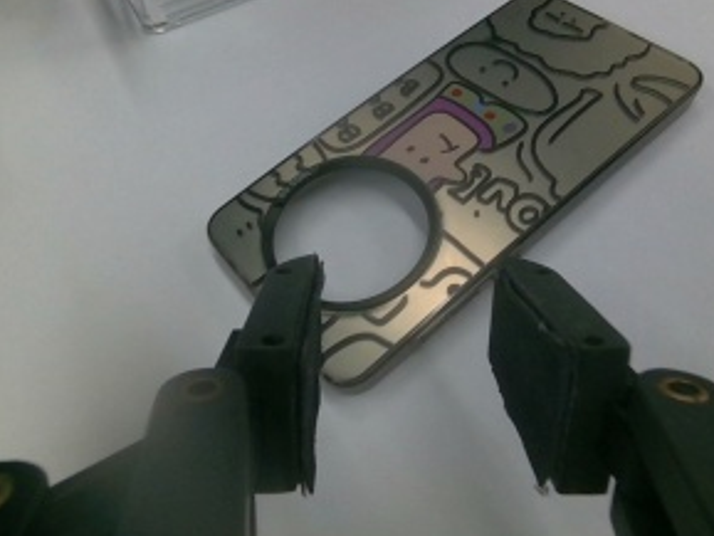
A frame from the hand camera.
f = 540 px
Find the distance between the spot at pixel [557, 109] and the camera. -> approximately 17.8 cm
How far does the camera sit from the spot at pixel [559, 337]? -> approximately 7.5 cm
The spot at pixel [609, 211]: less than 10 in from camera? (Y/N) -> Y
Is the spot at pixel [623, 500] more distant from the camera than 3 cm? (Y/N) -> Y
